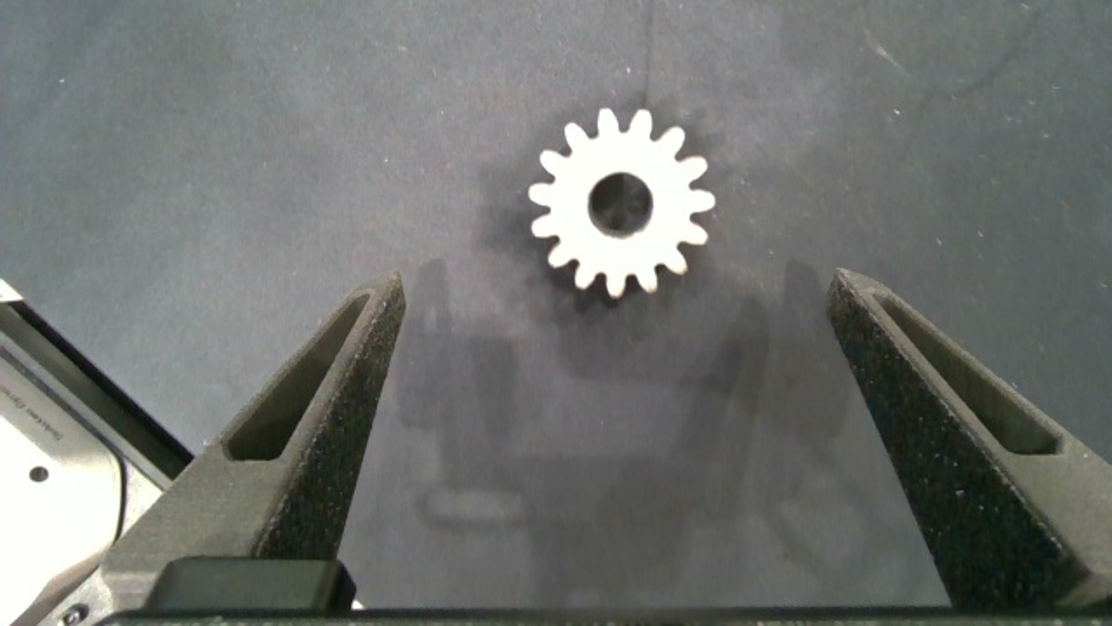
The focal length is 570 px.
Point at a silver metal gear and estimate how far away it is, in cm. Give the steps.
Position in the image: (619, 254)
Opposite edges: (576, 260), (680, 130)
Apparent size = √((680 - 576)² + (260 - 130)²) = 166 px
Physical size ≈ 3.6 cm
Distance from the camera = focal length · physical size / apparent size = 570 · 3.6 / 166 = 12.4 cm
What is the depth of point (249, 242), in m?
0.164
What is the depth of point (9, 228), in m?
0.169
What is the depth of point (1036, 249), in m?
0.143
